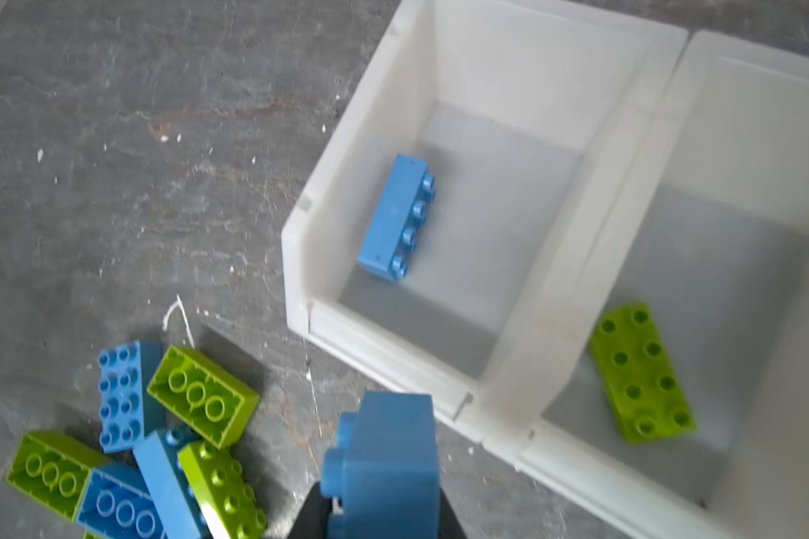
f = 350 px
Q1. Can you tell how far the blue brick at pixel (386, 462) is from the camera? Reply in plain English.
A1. It's 7.0 centimeters away.

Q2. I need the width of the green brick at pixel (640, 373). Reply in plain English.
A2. It's about 3.3 centimeters across.

